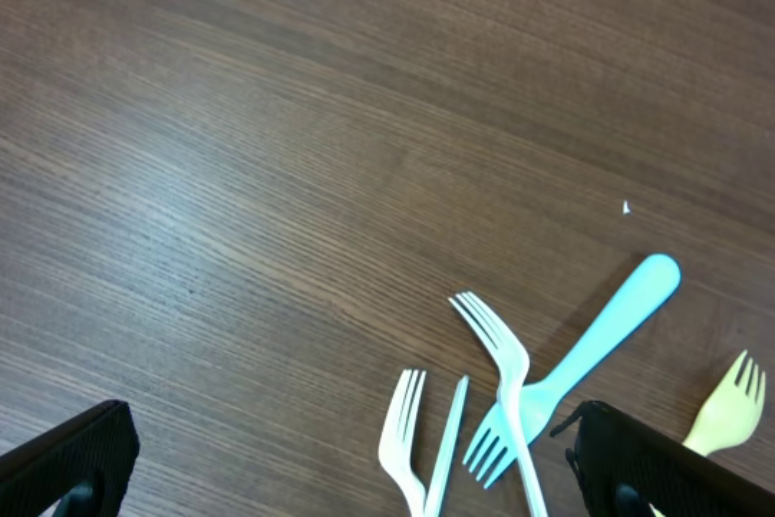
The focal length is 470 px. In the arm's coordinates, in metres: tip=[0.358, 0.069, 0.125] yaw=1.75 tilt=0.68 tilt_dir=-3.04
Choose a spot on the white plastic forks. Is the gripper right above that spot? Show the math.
White plastic forks: at (404, 430)
Going straight down, the gripper lands at: (336, 389)
Gap right in the picture ≈ 0.033 m
Gap up in the picture ≈ -0.019 m
Picture right, in the arm's axes = (cos(yaw), sin(yaw)) = (cos(1.75), sin(1.75)) = (-0.178, 0.984)
Picture up, in the arm's axes = (-sin(yaw), cos(yaw)) = (-0.984, -0.178)
Move = gap right × picture right + gap up × picture up = 0.033 × (-0.178, 0.984) + (-0.019) × (-0.984, -0.178) = (0.013, 0.036) m
New position = tip + move = (0.358, 0.069) + (0.013, 0.036) = (0.371, 0.105) m
Length of the move = √(0.013² + 0.036²) = 0.038 m
Lined up (within 0.02 m)? 0.038 ≥ 0.02, so no
